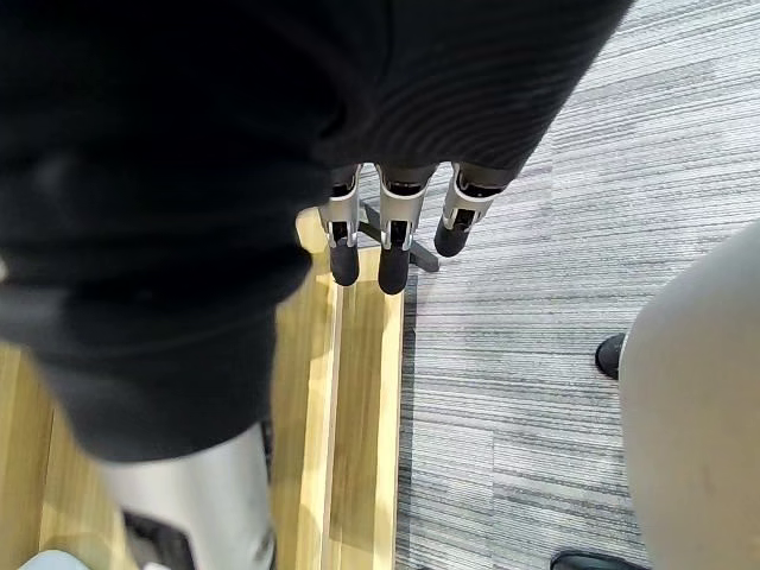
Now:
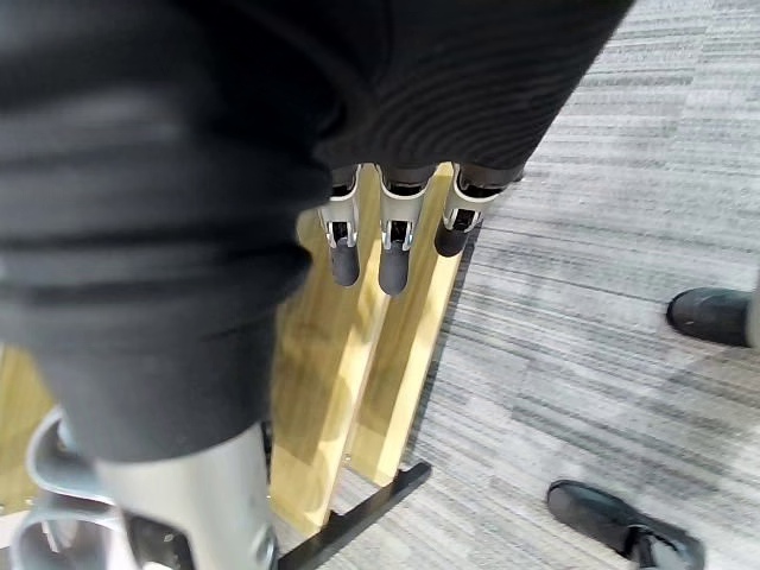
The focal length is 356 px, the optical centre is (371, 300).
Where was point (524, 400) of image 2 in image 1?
[500, 475]
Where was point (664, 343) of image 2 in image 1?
[604, 391]
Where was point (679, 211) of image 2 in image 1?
[576, 273]
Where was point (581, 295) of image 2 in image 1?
[519, 360]
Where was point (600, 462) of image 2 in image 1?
[588, 524]
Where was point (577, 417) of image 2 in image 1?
[554, 481]
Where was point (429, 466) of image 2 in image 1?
[429, 569]
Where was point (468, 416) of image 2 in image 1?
[453, 504]
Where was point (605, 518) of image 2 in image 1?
out of view
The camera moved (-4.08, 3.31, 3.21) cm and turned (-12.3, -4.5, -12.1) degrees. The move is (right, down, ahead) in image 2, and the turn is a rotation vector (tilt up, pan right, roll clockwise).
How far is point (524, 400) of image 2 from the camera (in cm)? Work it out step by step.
Same point in image 1: (500, 475)
Lens distortion: small
With the camera's turn undone = (500, 475) rotated by (12.3, 4.5, 12.1) degrees = (490, 416)
Disparity in x = 490 - 524 = -34 px
Pixels from centre = 490 - 371 = 119 px
Depth = (focal length · move right - pixels from centre · move ahead) / disparity = (356 · (-4.08) - 119 · 3.21) / (-34) = (-1452.48 - 381.99) / (-34) = -1834.47 / (-34) = 54.0 cm
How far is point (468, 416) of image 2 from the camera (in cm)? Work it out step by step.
Same point in image 1: (453, 504)
Lens distortion: small
With the camera's turn undone = (453, 504) rotated by (12.3, 4.5, 12.1) degrees = (440, 429)
Disparity in x = 440 - 468 = -28 px
Pixels from centre = 440 - 371 = 69 px
Depth = (focal length · move right - pixels from centre · move ahead) / disparity = (356 · (-4.08) - 69 · 3.21) / (-28) = (-1452.48 - 221.49) / (-28) = -1673.97 / (-28) = 59.8 cm
